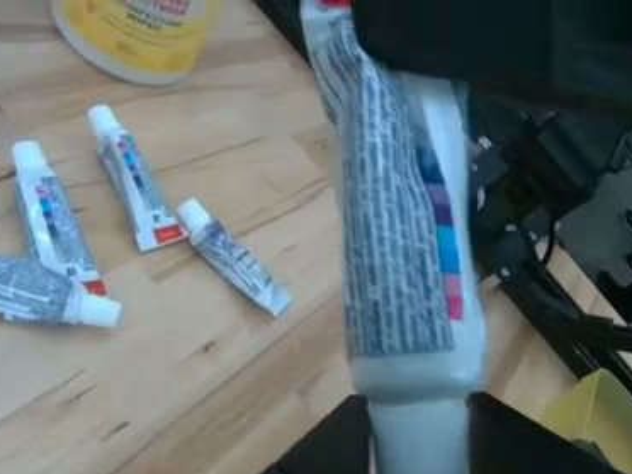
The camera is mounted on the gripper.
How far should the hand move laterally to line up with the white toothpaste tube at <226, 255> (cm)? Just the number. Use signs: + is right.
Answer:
-11.1
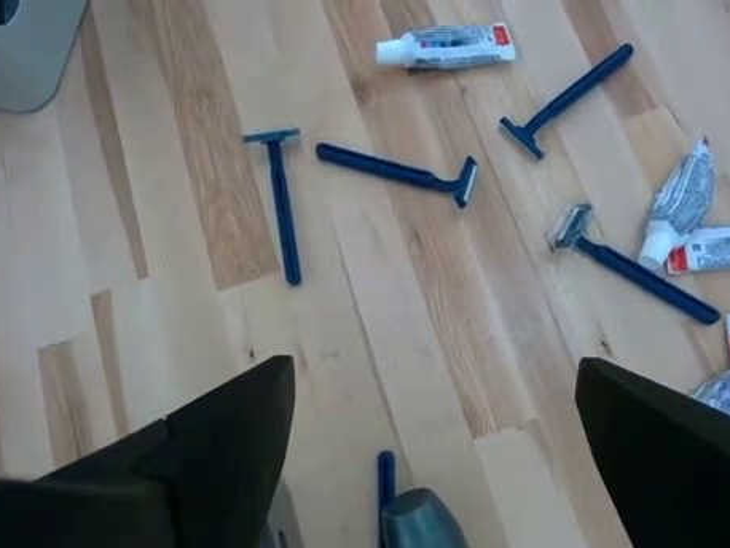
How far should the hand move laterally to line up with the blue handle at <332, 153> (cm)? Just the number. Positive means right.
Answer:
-5.2
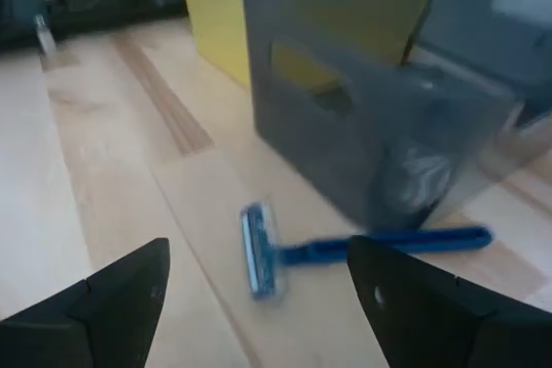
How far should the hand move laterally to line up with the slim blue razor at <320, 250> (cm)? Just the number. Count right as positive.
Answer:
+3.0
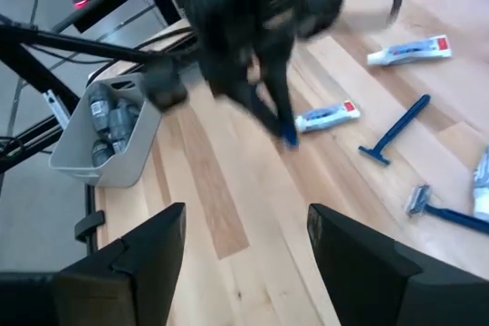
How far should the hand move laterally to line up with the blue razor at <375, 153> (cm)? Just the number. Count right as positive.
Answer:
+18.4
